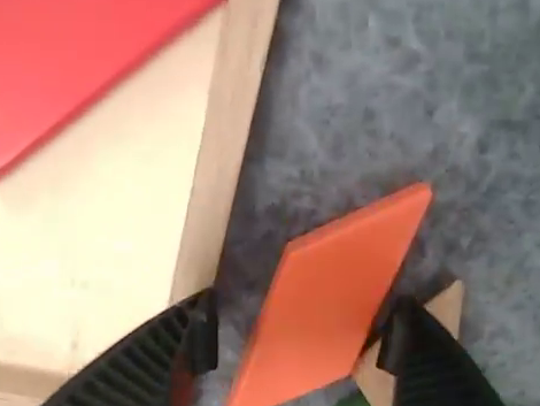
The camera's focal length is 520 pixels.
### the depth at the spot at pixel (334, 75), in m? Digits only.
0.116

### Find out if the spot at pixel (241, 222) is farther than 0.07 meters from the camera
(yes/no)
Yes

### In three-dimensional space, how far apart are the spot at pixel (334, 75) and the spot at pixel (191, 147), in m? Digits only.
0.035

